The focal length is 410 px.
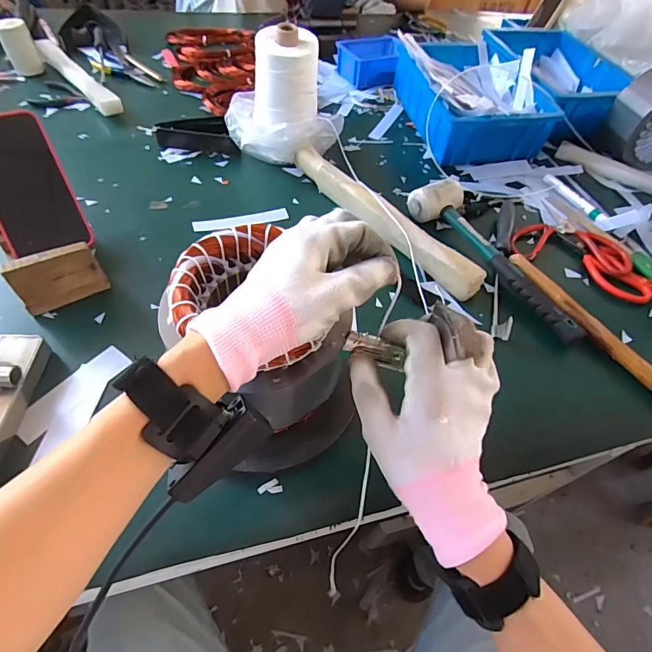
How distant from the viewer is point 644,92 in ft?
2.053

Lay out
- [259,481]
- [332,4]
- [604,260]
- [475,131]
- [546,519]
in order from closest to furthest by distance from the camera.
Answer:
[259,481] < [604,260] < [475,131] < [332,4] < [546,519]

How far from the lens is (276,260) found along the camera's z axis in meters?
0.259

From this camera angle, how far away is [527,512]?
1142mm

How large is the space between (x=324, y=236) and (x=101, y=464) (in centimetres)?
17.4

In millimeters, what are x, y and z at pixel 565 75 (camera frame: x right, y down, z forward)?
(471, -492, 815)

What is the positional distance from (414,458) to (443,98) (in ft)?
1.886

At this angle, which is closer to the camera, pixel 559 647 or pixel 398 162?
pixel 559 647

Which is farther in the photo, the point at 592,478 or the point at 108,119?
the point at 592,478

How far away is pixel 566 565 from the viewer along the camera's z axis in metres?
1.085

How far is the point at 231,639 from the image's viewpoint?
0.865 meters

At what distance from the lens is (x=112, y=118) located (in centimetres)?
68.1

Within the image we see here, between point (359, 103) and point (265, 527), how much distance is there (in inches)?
28.51

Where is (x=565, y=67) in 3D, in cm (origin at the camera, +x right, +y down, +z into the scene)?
(46.6, -50.2, 80.5)

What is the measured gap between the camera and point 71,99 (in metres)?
0.695

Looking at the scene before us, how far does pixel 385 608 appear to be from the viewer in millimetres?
906

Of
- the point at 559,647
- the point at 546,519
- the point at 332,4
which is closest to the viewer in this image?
the point at 559,647

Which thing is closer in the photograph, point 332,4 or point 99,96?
point 99,96

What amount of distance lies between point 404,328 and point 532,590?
0.175 metres

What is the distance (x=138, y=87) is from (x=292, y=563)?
103.1cm

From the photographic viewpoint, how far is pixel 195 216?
0.563 m

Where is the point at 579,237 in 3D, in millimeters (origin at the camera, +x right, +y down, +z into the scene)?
(352, -124, 577)

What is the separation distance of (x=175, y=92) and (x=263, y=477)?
696 millimetres
